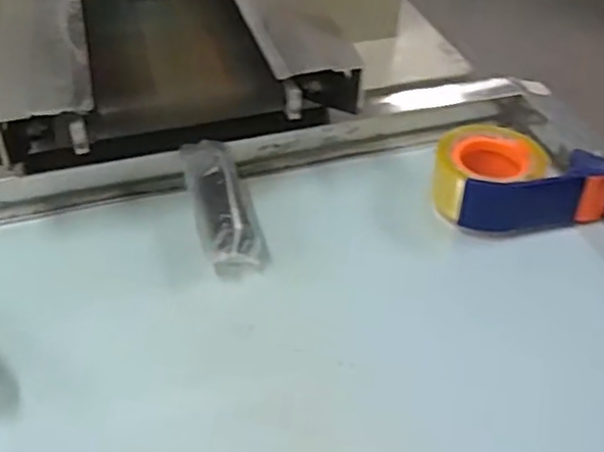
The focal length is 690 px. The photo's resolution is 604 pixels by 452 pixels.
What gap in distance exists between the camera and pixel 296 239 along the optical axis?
2.240 feet

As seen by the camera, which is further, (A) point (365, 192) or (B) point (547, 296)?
(A) point (365, 192)

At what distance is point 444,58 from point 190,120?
43.2 cm

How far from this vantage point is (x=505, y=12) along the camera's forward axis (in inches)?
103.19

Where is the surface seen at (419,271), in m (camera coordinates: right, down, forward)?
(0.110, 0.041, 0.672)

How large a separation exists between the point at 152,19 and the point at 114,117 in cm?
16.5

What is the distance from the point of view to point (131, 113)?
61.2 centimetres

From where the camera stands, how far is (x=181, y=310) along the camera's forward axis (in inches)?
24.33

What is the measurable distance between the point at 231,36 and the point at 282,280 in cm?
25.4

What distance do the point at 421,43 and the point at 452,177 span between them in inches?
12.30

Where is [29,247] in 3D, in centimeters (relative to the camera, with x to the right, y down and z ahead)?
(-26.0, 1.9, 64.0)

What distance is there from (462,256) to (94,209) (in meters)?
0.369

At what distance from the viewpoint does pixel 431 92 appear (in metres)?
0.786

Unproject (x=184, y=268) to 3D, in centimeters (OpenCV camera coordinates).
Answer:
(-11.2, 3.8, 64.6)

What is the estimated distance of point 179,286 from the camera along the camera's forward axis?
0.633 m

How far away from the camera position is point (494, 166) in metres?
0.692

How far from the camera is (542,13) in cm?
256.7

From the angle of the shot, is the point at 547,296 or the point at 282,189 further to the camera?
the point at 282,189

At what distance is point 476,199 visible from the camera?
2.179ft

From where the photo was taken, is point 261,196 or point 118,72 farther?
point 261,196

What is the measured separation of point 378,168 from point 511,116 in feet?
0.670
